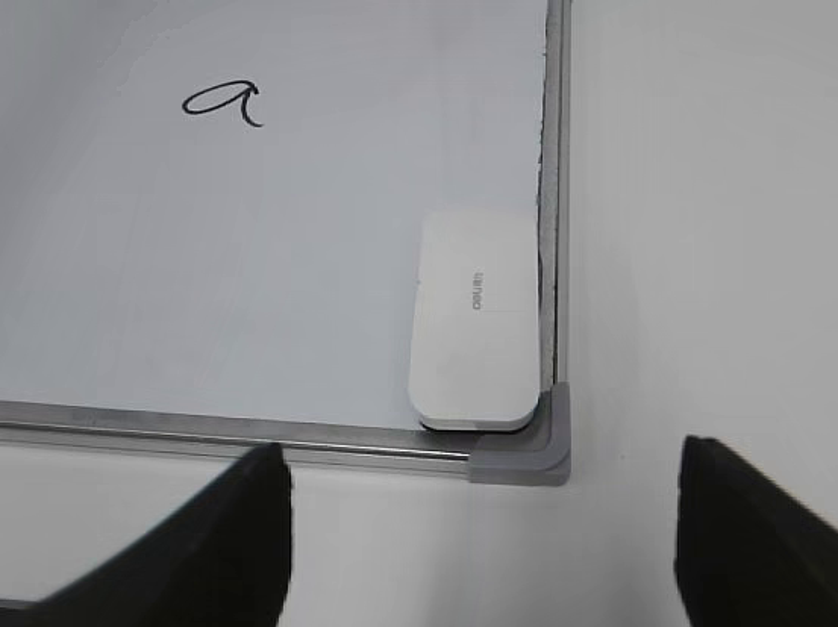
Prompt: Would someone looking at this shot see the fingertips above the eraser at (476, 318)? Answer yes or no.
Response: No.

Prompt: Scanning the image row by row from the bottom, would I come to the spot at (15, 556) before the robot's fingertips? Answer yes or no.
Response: Yes.

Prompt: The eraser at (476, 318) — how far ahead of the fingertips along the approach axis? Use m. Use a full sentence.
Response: The approach-axis offset between the TCP and the eraser at (476, 318) is 0.230 metres.

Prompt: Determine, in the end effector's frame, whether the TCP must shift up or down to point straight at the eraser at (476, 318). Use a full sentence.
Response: In the gripper's own frame, pointing straight at the eraser at (476, 318) requires the gripper to move down.

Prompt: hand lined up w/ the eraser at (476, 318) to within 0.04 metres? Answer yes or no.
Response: no

